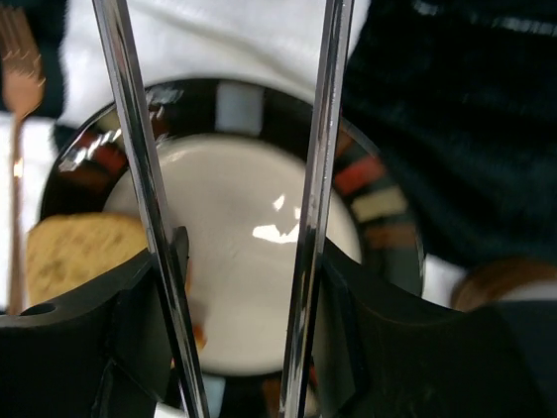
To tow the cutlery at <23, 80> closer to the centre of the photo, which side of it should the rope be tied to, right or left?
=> Right.
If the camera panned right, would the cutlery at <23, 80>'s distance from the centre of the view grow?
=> Yes.
